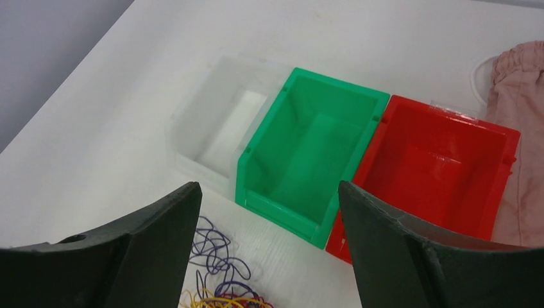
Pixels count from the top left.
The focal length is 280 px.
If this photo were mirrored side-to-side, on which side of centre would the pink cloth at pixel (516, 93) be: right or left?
left

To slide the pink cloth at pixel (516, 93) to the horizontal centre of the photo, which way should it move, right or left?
left

